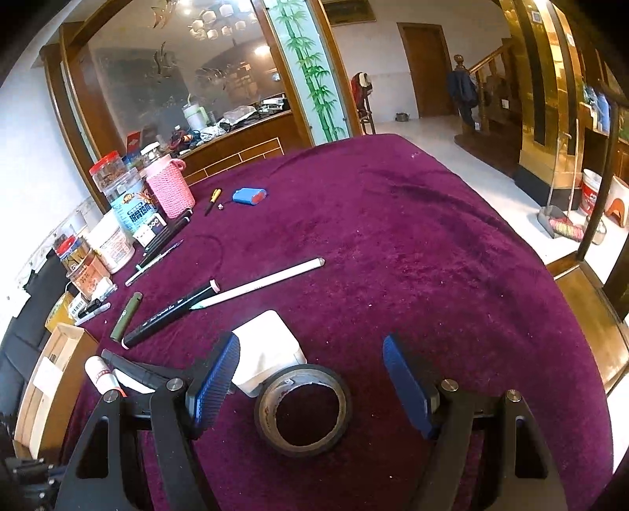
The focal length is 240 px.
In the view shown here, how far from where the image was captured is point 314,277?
222 mm

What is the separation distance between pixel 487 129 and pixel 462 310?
128.08 inches

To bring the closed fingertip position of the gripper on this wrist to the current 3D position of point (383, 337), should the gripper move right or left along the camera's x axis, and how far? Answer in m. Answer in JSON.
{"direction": "right", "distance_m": 0.049}

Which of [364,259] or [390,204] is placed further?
[390,204]

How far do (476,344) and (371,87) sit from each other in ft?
10.447

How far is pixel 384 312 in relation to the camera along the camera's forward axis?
0.564 ft

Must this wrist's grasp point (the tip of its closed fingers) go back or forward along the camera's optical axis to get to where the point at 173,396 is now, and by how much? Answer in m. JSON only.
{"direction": "back", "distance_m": 0.066}

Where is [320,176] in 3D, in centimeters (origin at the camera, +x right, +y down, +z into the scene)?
(1.7, -16.7, 40.4)

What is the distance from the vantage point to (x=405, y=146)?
1.361ft

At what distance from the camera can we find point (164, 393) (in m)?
0.064

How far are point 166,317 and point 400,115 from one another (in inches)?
184.21

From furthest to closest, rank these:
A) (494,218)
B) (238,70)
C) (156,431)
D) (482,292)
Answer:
(238,70)
(494,218)
(482,292)
(156,431)

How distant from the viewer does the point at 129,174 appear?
0.397m

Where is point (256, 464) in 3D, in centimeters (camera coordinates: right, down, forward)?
(-3.4, 12.0, 11.2)

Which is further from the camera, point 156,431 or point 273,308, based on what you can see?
point 273,308

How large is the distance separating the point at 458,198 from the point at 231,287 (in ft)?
0.889

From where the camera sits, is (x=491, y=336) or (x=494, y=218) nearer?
(x=491, y=336)

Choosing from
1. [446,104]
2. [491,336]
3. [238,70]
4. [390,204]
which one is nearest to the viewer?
[491,336]

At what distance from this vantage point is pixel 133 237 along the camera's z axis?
1.480 feet

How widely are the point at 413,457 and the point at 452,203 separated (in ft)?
0.812

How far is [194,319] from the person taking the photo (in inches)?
8.90

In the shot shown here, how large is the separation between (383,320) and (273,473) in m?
0.130

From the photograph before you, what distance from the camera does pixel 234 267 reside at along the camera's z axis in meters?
0.272

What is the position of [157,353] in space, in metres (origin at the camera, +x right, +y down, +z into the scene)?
(-0.158, 0.085, 0.203)

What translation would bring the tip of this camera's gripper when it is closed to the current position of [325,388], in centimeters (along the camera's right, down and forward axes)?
(0.9, 3.9, 1.3)

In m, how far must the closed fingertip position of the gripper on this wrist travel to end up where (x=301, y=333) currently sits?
0.053

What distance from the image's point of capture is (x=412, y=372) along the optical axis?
81mm
